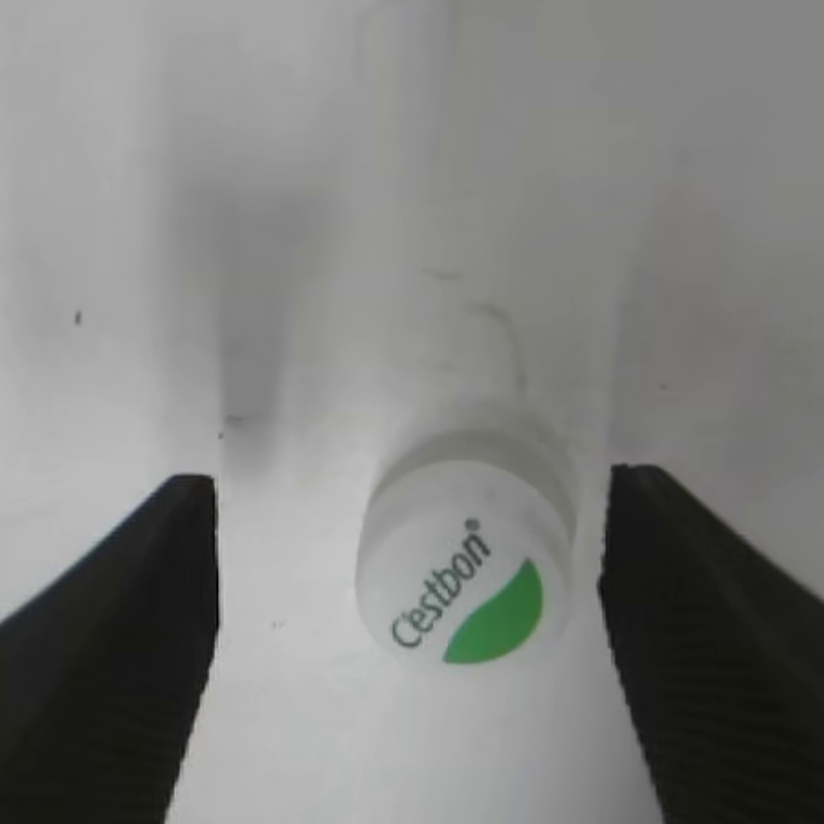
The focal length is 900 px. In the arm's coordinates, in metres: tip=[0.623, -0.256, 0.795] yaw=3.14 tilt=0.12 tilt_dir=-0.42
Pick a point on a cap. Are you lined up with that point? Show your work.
Cap: at (465, 567)
Going straight down, the gripper lands at: (413, 539)
Offset right in the image ≈ 0.007 m
Offset up in the image ≈ -0.004 m
Image right, in the arm's axes = (cos(yaw), sin(yaw)) = (cos(3.14), sin(3.14)) = (-1.000, 0.002)
Image up, in the arm's axes = (-sin(yaw), cos(yaw)) = (-0.002, -1.000)
Move = offset right × image right + offset up × image up = 0.007 × (-1.000, 0.002) + (-0.004) × (-0.002, -1.000) = (-0.007, 0.004) m
Target = tip + move = (0.623, -0.256) + (-0.007, 0.004) = (0.616, -0.252) m
Length of the move = √((-0.007)² + 0.004²) = 0.008 m
Lined up (within 0.02 m)? 0.008 < 0.02, so yes
